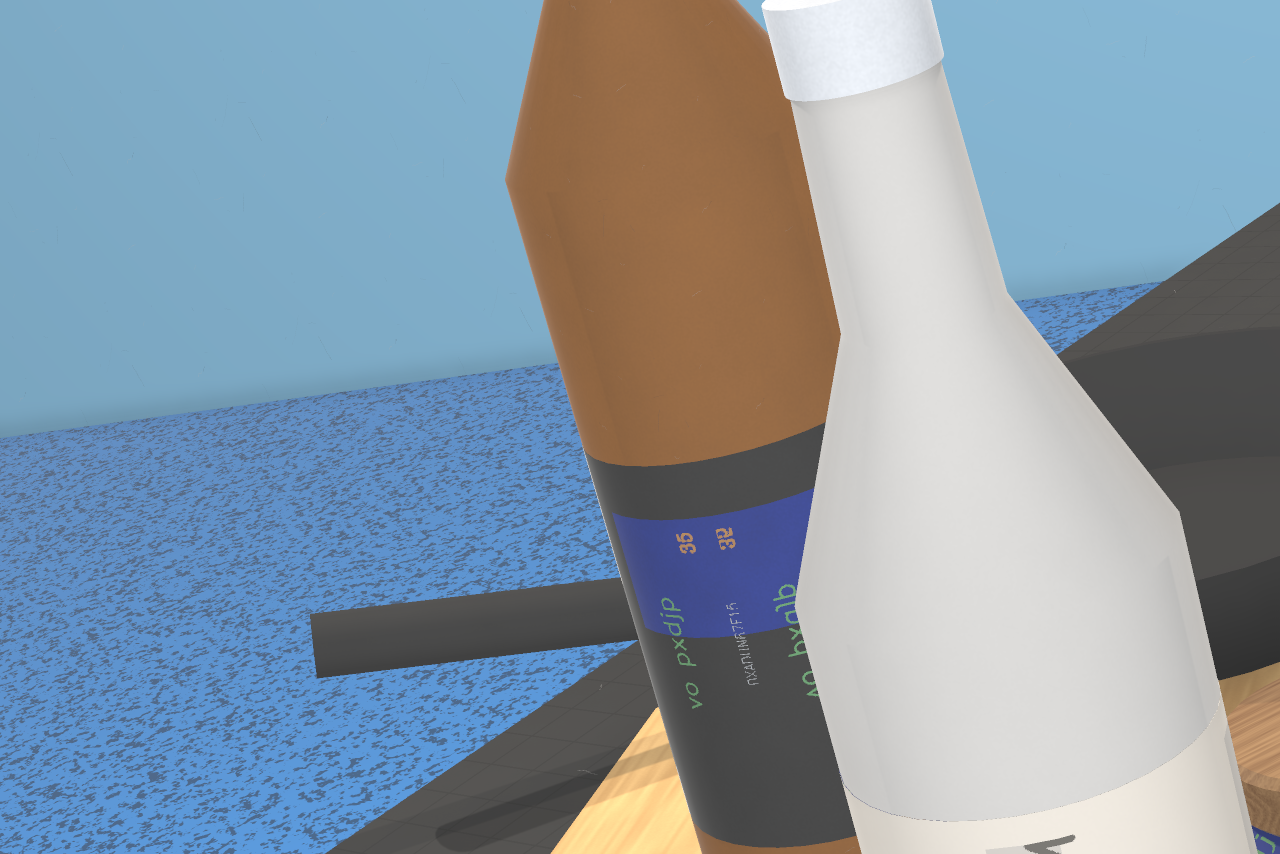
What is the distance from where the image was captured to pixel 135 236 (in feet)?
13.139

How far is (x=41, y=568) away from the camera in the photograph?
3575 millimetres

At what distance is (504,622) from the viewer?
974 millimetres

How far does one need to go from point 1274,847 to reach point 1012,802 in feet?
0.385

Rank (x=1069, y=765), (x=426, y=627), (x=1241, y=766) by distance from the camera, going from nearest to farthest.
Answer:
(x=1069, y=765), (x=1241, y=766), (x=426, y=627)

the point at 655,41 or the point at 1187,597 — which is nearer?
the point at 1187,597

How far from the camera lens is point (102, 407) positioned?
4.143 m

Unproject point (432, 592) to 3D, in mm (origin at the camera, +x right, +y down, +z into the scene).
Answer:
(-221, 177, 3112)

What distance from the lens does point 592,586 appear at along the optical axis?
98.2cm

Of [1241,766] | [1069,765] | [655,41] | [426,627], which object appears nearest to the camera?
[1069,765]

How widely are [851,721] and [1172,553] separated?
6.8 centimetres

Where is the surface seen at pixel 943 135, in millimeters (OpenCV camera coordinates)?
(55, -53, 527)

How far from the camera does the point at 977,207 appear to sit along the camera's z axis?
21.06 inches

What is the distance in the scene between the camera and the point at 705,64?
746 millimetres

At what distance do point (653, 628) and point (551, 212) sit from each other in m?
0.122

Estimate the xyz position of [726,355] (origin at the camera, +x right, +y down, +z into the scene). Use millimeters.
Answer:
(22, -18, 754)

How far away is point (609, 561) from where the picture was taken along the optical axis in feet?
10.021

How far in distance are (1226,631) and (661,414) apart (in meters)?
0.235

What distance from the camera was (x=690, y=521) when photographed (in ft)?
2.532

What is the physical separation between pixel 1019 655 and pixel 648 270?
0.802 ft

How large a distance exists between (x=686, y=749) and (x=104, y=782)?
2123mm

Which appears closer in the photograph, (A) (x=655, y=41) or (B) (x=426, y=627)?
(A) (x=655, y=41)

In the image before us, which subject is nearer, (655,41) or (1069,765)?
(1069,765)
